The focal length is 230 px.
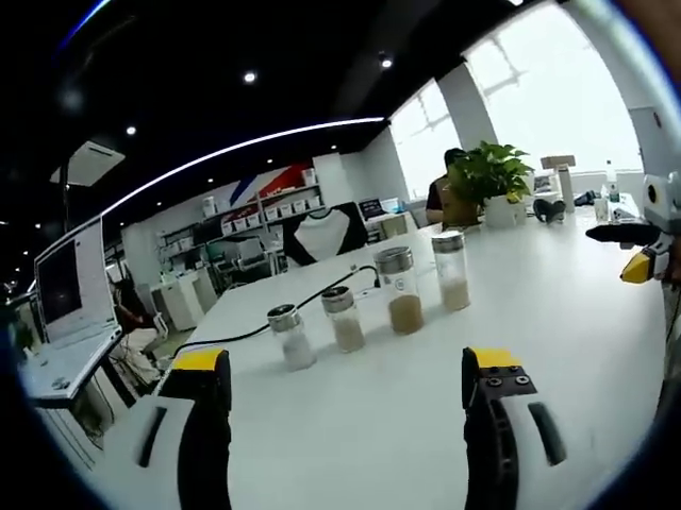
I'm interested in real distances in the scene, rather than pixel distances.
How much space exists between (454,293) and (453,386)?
17.2 centimetres

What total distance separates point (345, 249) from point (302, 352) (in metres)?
0.917

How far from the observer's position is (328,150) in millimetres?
5095

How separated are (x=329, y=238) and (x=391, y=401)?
3.471 feet

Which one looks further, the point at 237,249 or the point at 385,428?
the point at 237,249

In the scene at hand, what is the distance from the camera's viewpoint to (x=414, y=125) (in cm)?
334.4

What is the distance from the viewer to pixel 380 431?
0.157 m

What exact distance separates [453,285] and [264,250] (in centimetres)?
446.7

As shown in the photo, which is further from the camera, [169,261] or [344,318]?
[169,261]

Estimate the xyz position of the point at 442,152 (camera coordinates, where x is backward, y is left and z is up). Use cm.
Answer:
(-300.7, -145.8, 157.6)

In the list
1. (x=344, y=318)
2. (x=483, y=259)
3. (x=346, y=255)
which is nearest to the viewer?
(x=344, y=318)

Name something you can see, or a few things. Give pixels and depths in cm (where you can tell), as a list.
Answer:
- white table (574,319)
- potted plant (492,181): 73.6 cm
- laptop (64,292)

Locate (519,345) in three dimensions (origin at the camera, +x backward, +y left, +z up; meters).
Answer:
(-0.193, -0.206, -0.110)

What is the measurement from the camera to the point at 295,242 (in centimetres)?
123.1

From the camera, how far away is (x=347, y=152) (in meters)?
5.245

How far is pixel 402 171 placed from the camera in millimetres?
4187

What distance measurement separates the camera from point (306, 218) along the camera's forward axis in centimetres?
126.7

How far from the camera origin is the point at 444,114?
2596mm
